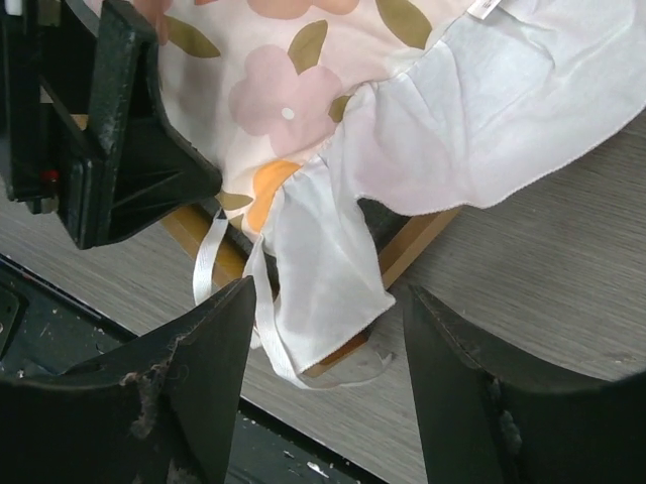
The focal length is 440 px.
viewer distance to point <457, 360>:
0.083 m
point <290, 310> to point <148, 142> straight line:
0.101 m
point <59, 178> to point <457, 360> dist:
0.181 m
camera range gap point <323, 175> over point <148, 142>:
0.034 m
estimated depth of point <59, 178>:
0.188 m
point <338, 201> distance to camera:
0.219 m
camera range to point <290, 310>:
0.217 m
